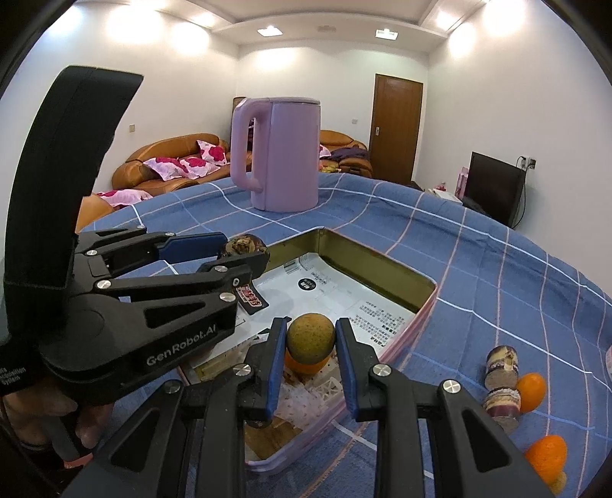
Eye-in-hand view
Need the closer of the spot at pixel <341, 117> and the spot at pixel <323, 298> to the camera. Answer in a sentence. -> Measured from the camera, the closer of the spot at pixel <341, 117> and the spot at pixel <323, 298> is the spot at pixel <323, 298>.
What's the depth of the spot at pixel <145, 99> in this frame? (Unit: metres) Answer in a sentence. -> Seen from the camera, the spot at pixel <145, 99> lies at a depth of 1.77 metres.
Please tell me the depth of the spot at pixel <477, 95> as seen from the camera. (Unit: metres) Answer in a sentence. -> From where the picture was taken, the spot at pixel <477, 95> is about 1.45 metres away.
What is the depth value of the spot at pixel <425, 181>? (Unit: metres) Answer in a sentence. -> The spot at pixel <425, 181> has a depth from the camera of 3.33 metres.
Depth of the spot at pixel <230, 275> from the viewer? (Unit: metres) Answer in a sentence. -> Measured from the camera, the spot at pixel <230, 275> is 0.12 metres away.
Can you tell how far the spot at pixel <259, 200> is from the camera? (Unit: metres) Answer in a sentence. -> The z-distance from the camera to the spot at pixel <259, 200> is 0.42 metres.
